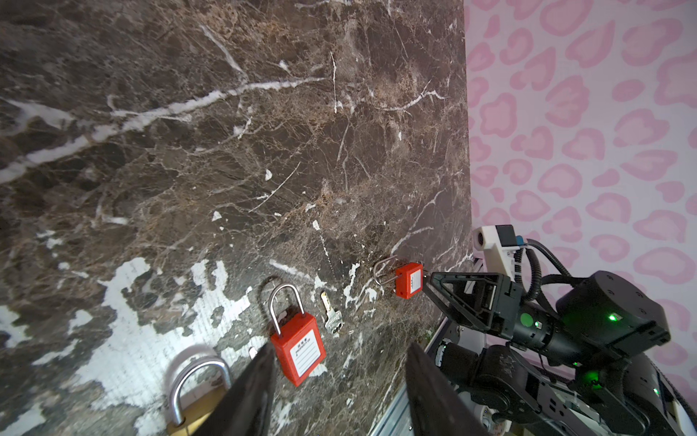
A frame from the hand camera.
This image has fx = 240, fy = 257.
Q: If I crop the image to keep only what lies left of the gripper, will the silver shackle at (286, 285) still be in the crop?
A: Yes.
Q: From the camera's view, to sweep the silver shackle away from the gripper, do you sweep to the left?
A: Yes.
